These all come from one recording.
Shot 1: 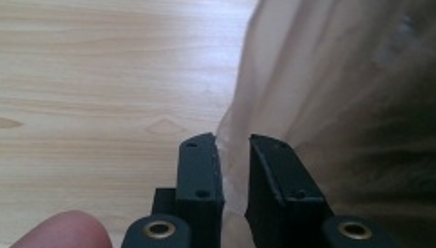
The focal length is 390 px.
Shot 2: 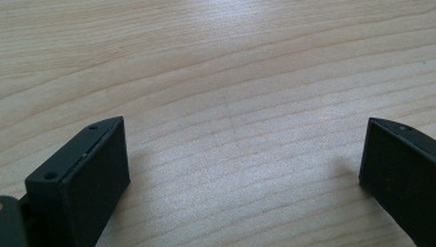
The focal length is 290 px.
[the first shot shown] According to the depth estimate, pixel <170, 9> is 11.1 in from the camera.
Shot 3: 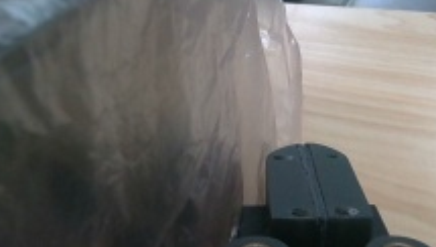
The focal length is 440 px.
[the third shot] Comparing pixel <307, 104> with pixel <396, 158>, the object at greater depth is pixel <307, 104>.
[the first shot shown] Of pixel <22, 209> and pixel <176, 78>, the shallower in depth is pixel <22, 209>.
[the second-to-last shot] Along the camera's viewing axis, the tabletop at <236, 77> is 4.8 in out.
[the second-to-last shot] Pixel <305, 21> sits 5.3 in from the camera.
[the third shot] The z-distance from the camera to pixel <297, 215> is 3.1 in.
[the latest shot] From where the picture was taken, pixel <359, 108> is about 10.2 in away.
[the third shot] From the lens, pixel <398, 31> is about 12.3 in away.
